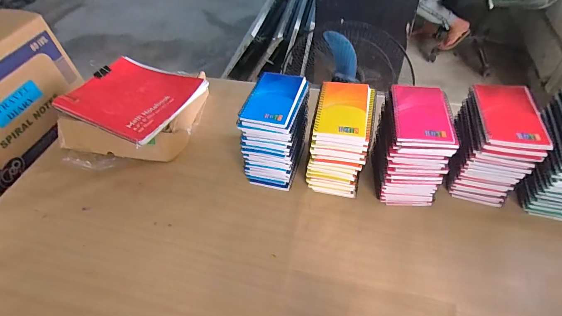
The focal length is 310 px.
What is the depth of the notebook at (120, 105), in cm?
69.7
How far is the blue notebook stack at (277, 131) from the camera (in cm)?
58.5
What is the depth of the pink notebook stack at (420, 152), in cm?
54.1
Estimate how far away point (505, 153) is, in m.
0.48
